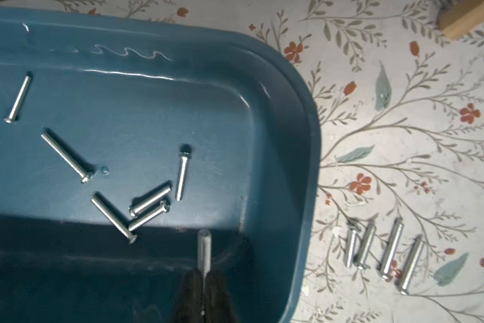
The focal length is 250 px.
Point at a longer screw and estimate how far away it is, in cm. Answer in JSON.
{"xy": [409, 269], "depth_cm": 19.9}
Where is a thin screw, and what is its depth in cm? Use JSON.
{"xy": [86, 175], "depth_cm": 17.9}
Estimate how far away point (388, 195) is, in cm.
19.4
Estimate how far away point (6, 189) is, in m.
0.182
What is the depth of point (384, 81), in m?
0.181
